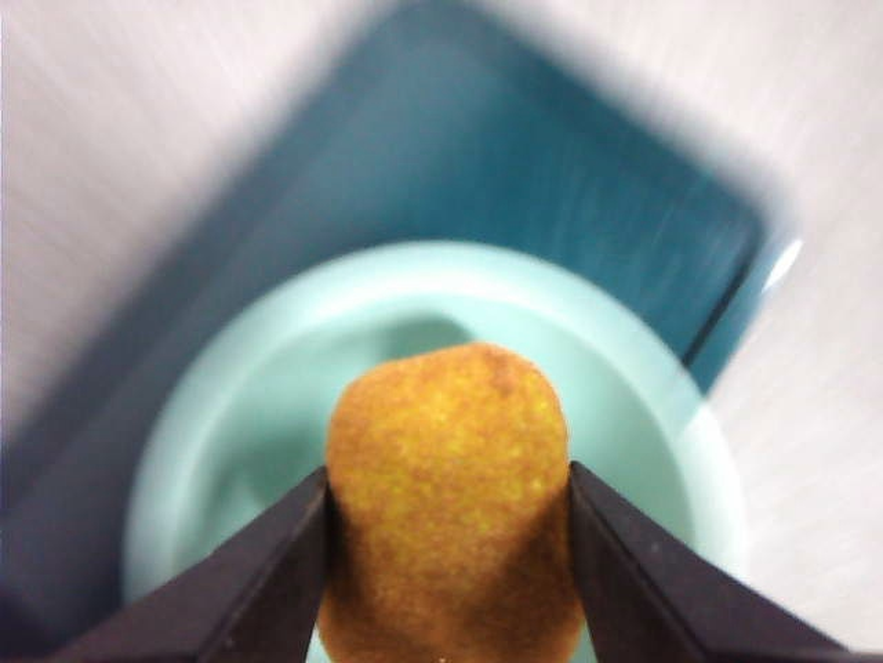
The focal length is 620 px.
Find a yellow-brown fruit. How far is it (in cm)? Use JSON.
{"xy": [450, 513], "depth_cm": 10.1}
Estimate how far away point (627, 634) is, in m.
0.09
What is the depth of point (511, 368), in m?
0.11
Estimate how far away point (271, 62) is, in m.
0.21
